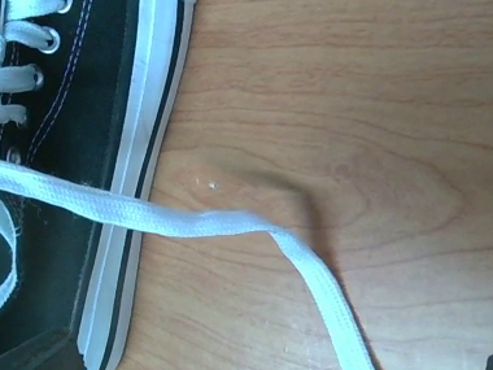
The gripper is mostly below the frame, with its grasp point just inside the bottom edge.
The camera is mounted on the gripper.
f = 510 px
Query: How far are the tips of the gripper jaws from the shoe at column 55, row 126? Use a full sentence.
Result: The separation between the fingertips and the shoe at column 55, row 126 measures 5.5 in.
